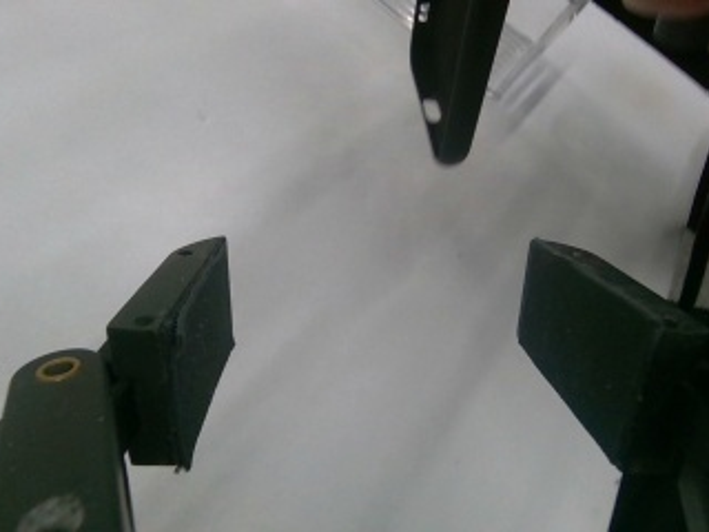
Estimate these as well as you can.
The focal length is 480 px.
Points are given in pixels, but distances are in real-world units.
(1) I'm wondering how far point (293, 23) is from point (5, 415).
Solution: The Euclidean distance from point (5, 415) to point (293, 23) measures 270 millimetres.
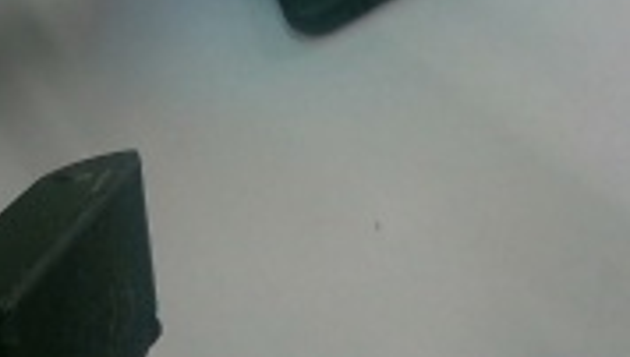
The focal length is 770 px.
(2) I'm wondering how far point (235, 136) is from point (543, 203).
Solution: The Euclidean distance from point (543, 203) to point (235, 136) measures 101 millimetres.
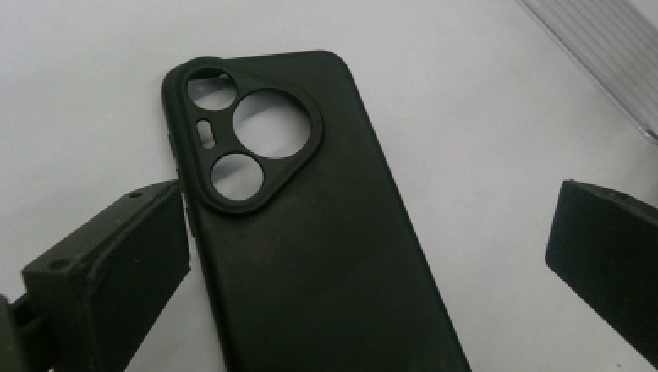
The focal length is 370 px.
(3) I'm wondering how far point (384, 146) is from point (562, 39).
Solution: The Euclidean distance from point (562, 39) to point (384, 146) measures 152 millimetres.
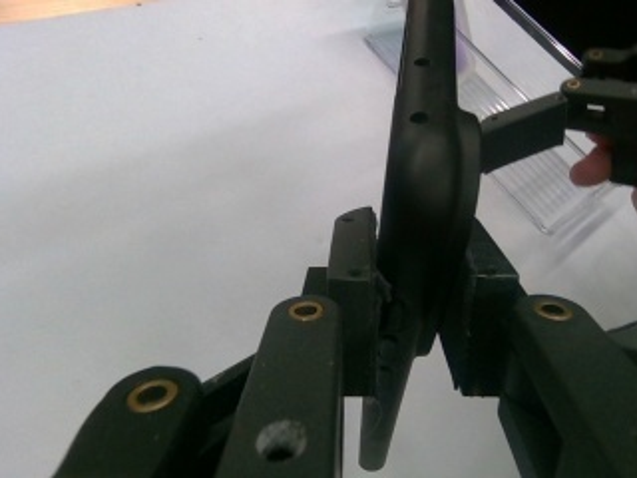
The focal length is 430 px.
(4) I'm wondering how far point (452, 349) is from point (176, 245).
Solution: The Euclidean distance from point (176, 245) to point (452, 349) measures 212 millimetres.
